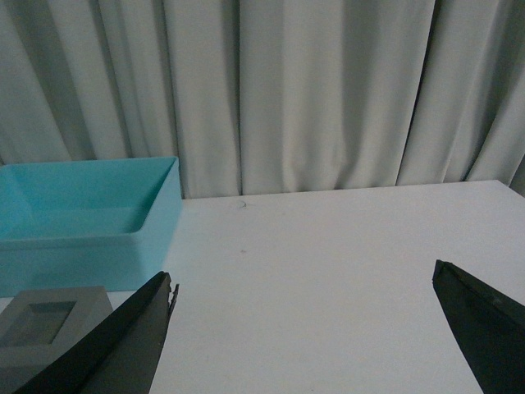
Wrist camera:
Please report the distance between the fingertips and the square-recess cube at 52,329. Round it.
Answer: 33 centimeters
